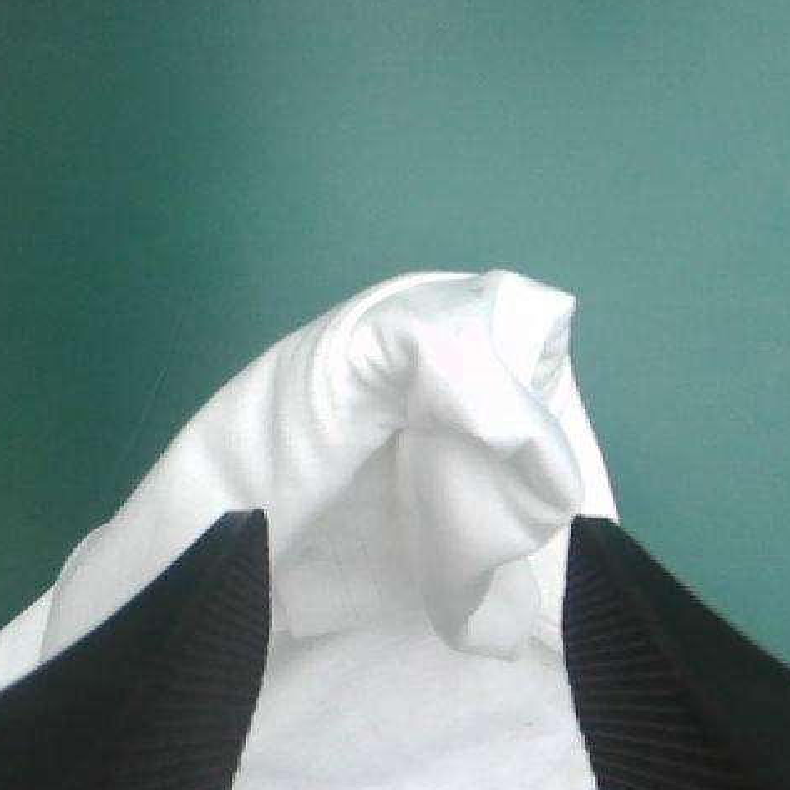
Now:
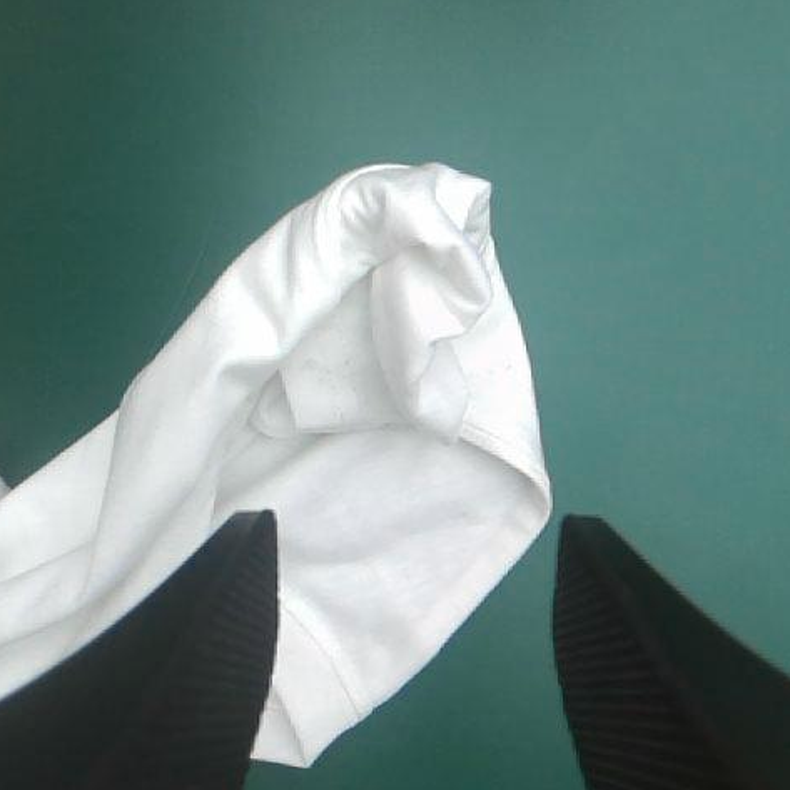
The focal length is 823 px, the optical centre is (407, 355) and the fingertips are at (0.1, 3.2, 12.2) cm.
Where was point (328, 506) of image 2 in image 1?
[341, 721]
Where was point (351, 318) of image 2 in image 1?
[369, 491]
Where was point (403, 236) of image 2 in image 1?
[446, 419]
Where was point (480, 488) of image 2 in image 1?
[552, 689]
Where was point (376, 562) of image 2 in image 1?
[407, 785]
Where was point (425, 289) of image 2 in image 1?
[479, 484]
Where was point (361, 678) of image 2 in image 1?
out of view
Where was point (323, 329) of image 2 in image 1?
[326, 510]
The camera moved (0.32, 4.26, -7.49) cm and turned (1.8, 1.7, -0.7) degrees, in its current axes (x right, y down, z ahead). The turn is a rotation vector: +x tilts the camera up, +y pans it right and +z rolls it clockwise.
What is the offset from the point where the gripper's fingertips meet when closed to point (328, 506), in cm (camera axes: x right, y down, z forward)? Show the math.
Same point in image 1: (341, 721)
Lens distortion: small
With the camera's turn undone = (341, 721) rotated by (-1.8, -1.7, 0.7) degrees = (310, 753)
Parallax in y = 753 - 506 = 247 px
Pixels from centre = 753 - 355 = 398 px
Depth = (focal length * move down - pixels from centre * move ahead) / parallax = (823 * 4.26 - 398 * (-7.49)) / 247 = (3505.98 - (-2981.02)) / 247 = 6487 / 247 = 26.3 cm
Right of the camera = (x - centre x) * depth / focal length = (328 - 407) * 26.3 / 823 = -2.5 cm
Down from the camera = (y - centre y) * depth / focal length = (506 - 355) * 26.3 / 823 = 4.8 cm
Offset = (right, down, depth) - fingertips = (-2.5, 4.8, 26.3) - (0.1, 3.2, 12.2) = (-2.6, 1.6, 14.1) cm
Between the fingers? no
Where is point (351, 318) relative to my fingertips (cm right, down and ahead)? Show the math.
Same point in image 1: (369, 491)
Lens distortion: small
With the camera's turn undone = (369, 491) rotated by (-1.8, -1.7, 0.7) degrees = (342, 517)
Parallax in y = 517 - 318 = 199 px
Pixels from centre = 517 - 355 = 162 px
Depth = (focal length * move down - pixels from centre * move ahead) / parallax = (823 * 4.26 - 162 * (-7.49)) / 199 = (3505.98 - (-1213.38)) / 199 = 4719.36 / 199 = 23.7 cm
Right of the camera = (x - centre x) * depth / focal length = (351 - 407) * 23.7 / 823 = -1.6 cm
Down from the camera = (y - centre y) * depth / focal length = (318 - 355) * 23.7 / 823 = -1.1 cm
Offset = (right, down, depth) - fingertips = (-1.6, -1.1, 23.7) - (0.1, 3.2, 12.2) = (-1.7, -4.3, 11.5) cm
Between the fingers? no
